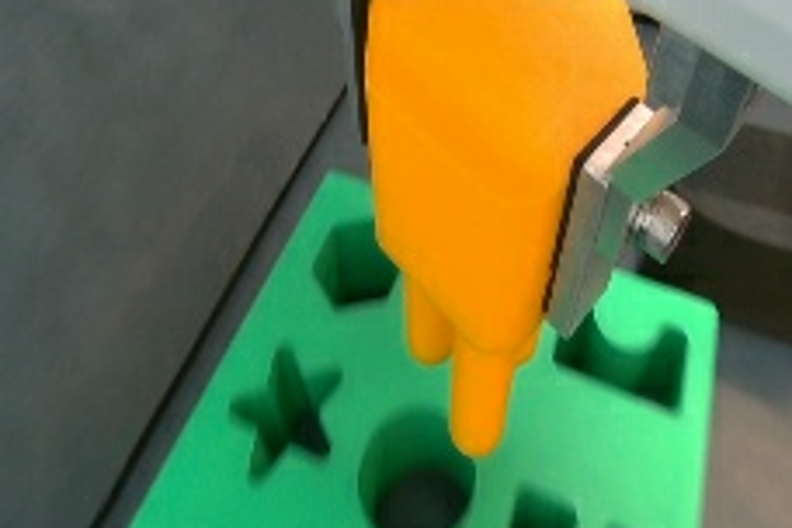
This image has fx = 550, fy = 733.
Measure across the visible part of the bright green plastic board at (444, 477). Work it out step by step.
True size: about 23.6 cm
Edge pixels: (172, 454), (698, 499)
Apparent size = sqrt((698 - 172)^2 + (499 - 454)^2) = 528 px
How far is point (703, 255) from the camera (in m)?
0.307
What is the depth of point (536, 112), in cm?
11.8
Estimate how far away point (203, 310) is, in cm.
34.0
